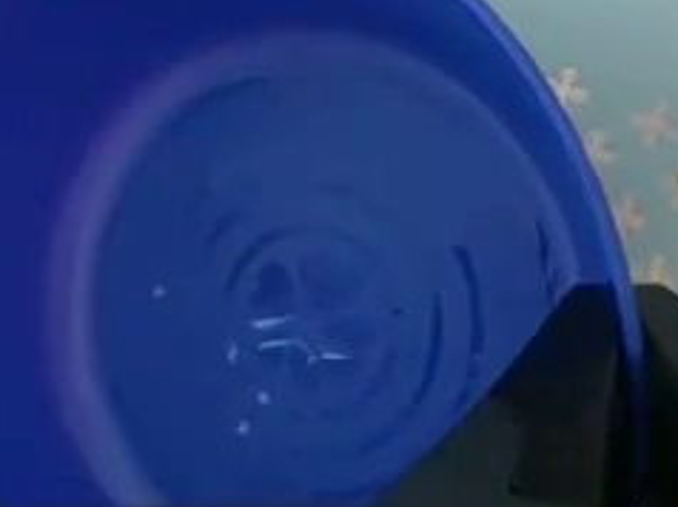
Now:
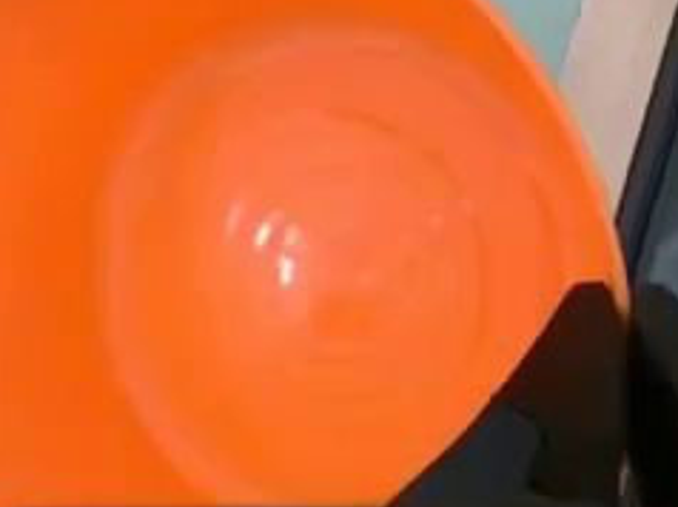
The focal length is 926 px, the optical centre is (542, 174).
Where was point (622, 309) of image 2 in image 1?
on the gripper
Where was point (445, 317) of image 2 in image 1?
out of view
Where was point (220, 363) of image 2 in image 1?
out of view
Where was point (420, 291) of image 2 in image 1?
out of view
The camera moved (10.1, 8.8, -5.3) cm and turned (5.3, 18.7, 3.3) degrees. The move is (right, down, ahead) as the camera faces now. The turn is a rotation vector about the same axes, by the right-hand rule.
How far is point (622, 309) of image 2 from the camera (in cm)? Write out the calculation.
In image 1: it moves with the camera, so can't triangulate
Estimated depth ≈ 9.8 cm
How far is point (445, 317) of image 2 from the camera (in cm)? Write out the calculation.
In image 1: out of view, so can't triangulate
Estimated depth ≈ 16.0 cm
